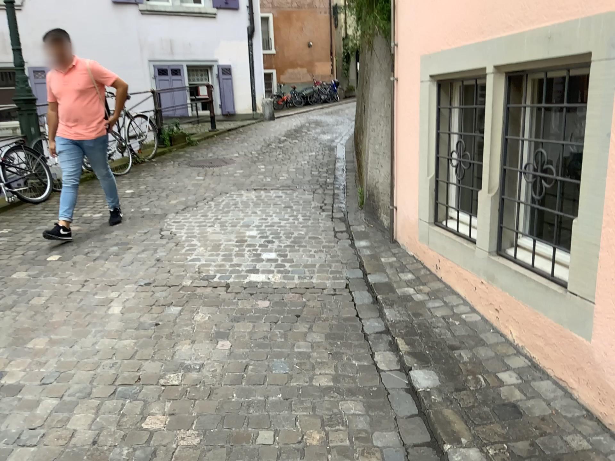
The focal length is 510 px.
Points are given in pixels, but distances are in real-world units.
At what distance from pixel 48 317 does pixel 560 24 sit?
294 cm

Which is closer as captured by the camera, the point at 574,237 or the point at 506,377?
the point at 574,237

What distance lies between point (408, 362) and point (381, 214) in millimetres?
1913

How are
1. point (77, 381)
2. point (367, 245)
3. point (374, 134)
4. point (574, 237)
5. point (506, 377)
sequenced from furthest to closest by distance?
point (374, 134) → point (367, 245) → point (77, 381) → point (506, 377) → point (574, 237)

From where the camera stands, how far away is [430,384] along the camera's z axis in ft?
7.12

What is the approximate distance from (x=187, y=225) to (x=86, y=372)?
2114 mm

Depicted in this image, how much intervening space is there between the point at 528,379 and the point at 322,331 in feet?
3.33

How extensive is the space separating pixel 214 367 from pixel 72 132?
2.70 metres

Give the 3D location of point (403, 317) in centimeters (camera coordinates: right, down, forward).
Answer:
(54, 46, 274)

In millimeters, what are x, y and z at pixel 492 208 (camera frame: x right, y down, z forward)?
(968, -111, 2600)

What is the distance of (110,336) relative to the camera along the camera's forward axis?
2.71m

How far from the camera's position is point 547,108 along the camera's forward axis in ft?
6.96

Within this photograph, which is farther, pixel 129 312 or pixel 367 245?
pixel 367 245

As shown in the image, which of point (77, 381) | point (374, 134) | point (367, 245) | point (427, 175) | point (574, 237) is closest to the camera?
point (574, 237)

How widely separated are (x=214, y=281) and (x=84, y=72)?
2.12 metres

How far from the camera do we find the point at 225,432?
2016 millimetres

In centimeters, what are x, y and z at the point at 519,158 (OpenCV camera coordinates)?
(107, -36, 252)

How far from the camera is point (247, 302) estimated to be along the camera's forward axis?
303cm

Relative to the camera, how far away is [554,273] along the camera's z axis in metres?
2.19

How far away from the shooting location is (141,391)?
89.4 inches

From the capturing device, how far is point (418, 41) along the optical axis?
3084mm

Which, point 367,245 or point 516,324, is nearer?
point 516,324

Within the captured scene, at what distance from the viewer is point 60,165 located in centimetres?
427
